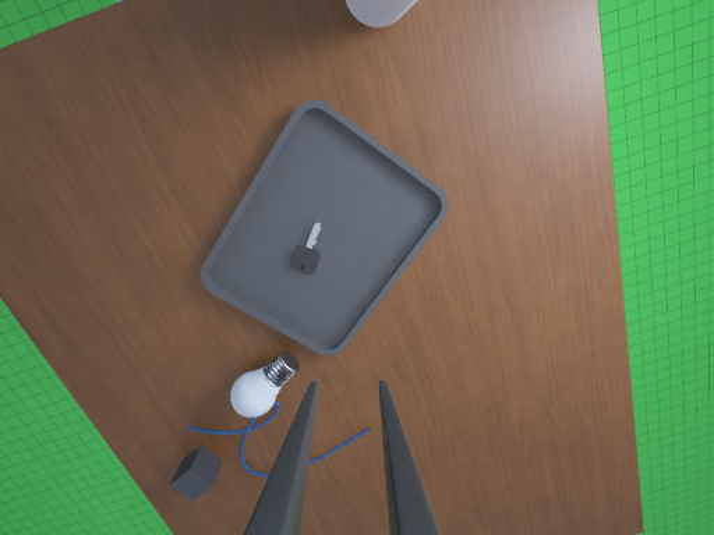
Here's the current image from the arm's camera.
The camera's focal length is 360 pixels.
Estimate the camera's range to point (x=377, y=362). Roughly is fine. Use a full sentence. -> Point (x=377, y=362) lies at roughly 38 cm from the camera.
Tell me the distance between the camera and the block at (x=197, y=473). Roughly is fine. Use a full sentence. -> The block at (x=197, y=473) is at a depth of 38 cm.
Check the photo: how much farther is point (x=644, y=208) than the bulb at (x=262, y=385)? Roughly is fine. Use a full sentence. -> Point (x=644, y=208) is farther from the camera than the bulb at (x=262, y=385) by 74 cm.
So how far away from us is the tray at (x=352, y=238) in this picture? Roughly is fine. Use a full sentence. -> The depth of the tray at (x=352, y=238) is 33 cm.
Please report the distance between the lens and the key at (x=307, y=254). Roughly is fine. Use a full sentence. -> Seen from the camera, the key at (x=307, y=254) lies at a depth of 33 cm.
Compute the depth of point (x=709, y=500) in camera coordinates. Roughly is fine. Use a full sentence. -> The z-distance from the camera to point (x=709, y=500) is 151 cm.
Identify the one closer to the camera: point (x=688, y=275) or point (x=278, y=323). Use a full sentence. -> Comparing point (x=688, y=275) and point (x=278, y=323), the smaller distance from the camera belongs to point (x=278, y=323).
